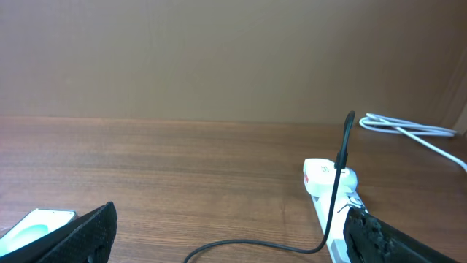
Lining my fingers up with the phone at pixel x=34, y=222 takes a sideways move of 26 cm to the left.
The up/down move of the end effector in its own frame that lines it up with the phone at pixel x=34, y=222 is 16 cm down.
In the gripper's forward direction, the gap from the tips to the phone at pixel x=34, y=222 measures 15 cm.
